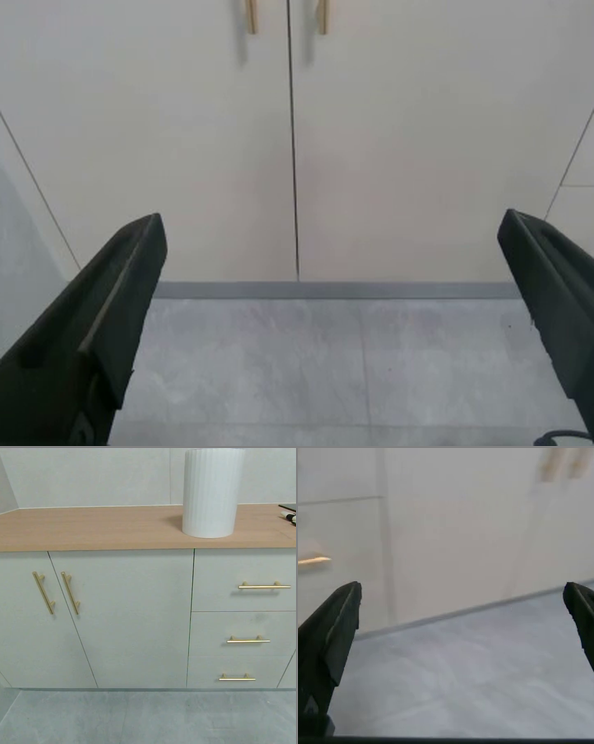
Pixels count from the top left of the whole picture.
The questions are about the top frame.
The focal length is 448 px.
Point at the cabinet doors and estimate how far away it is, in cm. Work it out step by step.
Position in the image: (414, 132)
Opposite edges: (297, 137), (578, 137)
Apparent span = 578 - 297 = 281 px
Actual span ≈ 41.9 cm
Distance = focal length · actual span / apparent span = 448 · 41.9 / 281 = 66.8 cm
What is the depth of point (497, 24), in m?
0.546
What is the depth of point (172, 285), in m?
0.965
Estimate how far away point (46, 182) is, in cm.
70.0
